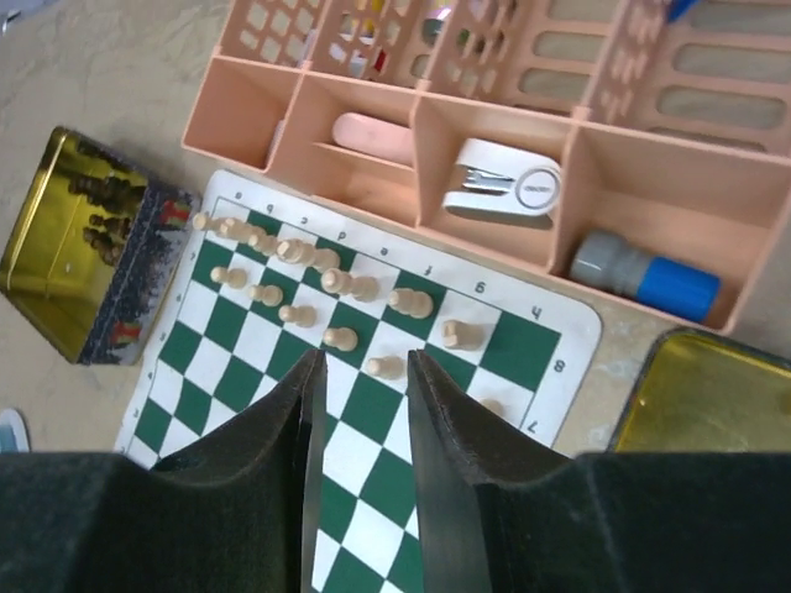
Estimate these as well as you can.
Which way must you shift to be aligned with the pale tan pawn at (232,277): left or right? left
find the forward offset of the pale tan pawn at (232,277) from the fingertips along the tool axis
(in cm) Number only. 19.5
